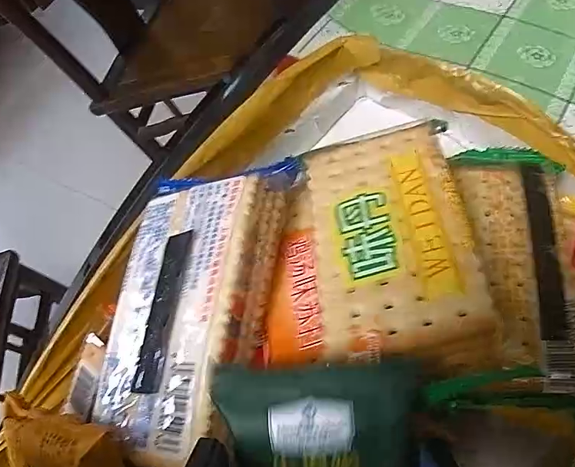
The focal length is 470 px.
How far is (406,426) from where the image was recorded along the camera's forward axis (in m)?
0.104

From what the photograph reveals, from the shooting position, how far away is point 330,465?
0.104m

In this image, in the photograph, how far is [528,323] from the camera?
0.125m

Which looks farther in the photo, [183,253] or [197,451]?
[183,253]

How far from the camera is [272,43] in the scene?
0.295m

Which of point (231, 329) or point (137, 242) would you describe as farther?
point (137, 242)

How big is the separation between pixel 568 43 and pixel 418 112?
116mm

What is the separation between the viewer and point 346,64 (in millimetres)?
219

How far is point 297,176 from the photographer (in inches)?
6.90

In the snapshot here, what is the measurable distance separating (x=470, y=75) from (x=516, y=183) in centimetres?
6.3

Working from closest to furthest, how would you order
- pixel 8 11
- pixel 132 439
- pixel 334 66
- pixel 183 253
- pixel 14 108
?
pixel 132 439
pixel 183 253
pixel 334 66
pixel 8 11
pixel 14 108

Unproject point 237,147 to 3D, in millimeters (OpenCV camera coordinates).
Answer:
(-23, -40, 217)

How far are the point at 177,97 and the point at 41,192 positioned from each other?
3.750 feet

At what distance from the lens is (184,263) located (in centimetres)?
16.1

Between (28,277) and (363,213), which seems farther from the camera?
(28,277)

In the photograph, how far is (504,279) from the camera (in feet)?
0.440

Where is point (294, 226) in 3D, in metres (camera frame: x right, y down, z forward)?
(0.003, -0.003, 0.169)

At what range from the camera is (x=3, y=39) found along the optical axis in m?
2.978

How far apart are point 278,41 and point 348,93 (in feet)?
0.290

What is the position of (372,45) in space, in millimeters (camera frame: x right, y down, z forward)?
(38, -90, 208)

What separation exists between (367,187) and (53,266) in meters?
1.522

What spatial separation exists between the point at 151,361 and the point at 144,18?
1033 millimetres

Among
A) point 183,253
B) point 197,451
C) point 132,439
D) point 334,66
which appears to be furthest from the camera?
point 334,66
